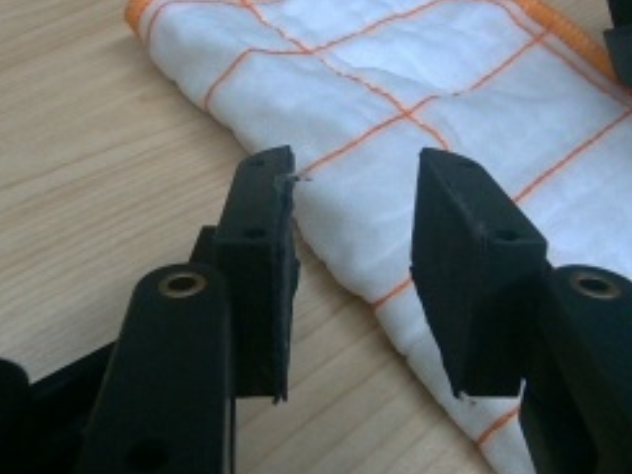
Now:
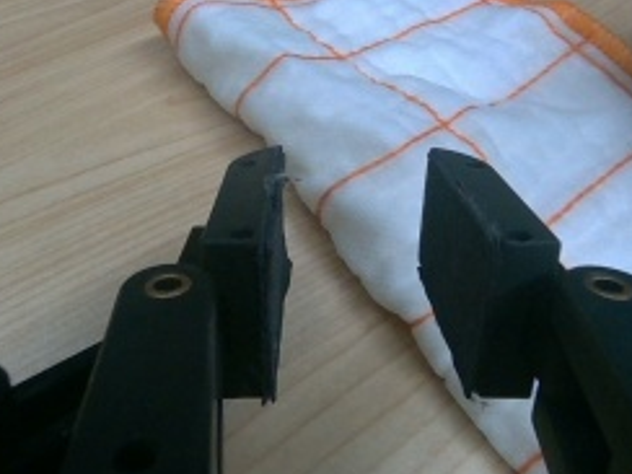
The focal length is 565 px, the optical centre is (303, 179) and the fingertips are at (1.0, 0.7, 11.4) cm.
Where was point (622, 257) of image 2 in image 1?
[579, 237]
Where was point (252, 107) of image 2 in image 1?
[220, 101]
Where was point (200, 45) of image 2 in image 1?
[170, 42]
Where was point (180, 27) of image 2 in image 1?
[150, 25]
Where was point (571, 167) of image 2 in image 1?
[531, 152]
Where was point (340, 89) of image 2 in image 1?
[305, 82]
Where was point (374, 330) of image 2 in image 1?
[339, 313]
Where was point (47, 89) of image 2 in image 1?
[23, 89]
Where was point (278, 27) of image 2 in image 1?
[246, 24]
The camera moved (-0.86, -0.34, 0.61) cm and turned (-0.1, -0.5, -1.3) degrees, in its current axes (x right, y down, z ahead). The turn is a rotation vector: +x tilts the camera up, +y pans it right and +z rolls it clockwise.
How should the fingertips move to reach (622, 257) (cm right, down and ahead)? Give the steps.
In image 1: (579, 237)
Lens distortion: small
Without the rotation = (579, 237) rotated by (0.1, 0.5, 1.3) degrees = (584, 243)
Shift in x = 584 - 622 = -38 px
Pixels from centre = 584 - 303 = 281 px
Depth = (focal length * move right - pixels from centre * move ahead) / shift = (565 * (-0.86) - 281 * 0.61) / (-38) = (-485.9 - 171.41) / (-38) = -657.31 / (-38) = 17.3 cm
Right of the camera = (x - centre x) * depth / focal length = (622 - 303) * 17.3 / 565 = 9.8 cm
Down from the camera = (y - centre y) * depth / focal length = (257 - 179) * 17.3 / 565 = 2.4 cm
Offset = (right, down, depth) - fingertips = (9.8, 2.4, 17.3) - (1.0, 0.7, 11.4) = (8.8, 1.7, 5.9) cm
Would the fingertips close on that exact spot? no
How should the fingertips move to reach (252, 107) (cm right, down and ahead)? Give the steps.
In image 1: (220, 101)
Lens distortion: small
Without the rotation = (220, 101) rotated by (0.1, 0.5, 1.3) degrees = (227, 98)
Shift in x = 227 - 252 = -25 px
Pixels from centre = 227 - 303 = -76 px
Depth = (focal length * move right - pixels from centre * move ahead) / shift = (565 * (-0.86) - (-76) * 0.61) / (-25) = (-485.9 - (-46.36)) / (-25) = -439.54 / (-25) = 17.6 cm
Right of the camera = (x - centre x) * depth / focal length = (252 - 303) * 17.6 / 565 = -1.6 cm
Down from the camera = (y - centre y) * depth / focal length = (107 - 179) * 17.6 / 565 = -2.2 cm
Offset = (right, down, depth) - fingertips = (-1.6, -2.2, 17.6) - (1.0, 0.7, 11.4) = (-2.6, -2.9, 6.2) cm
Would the fingertips close on that exact spot? no
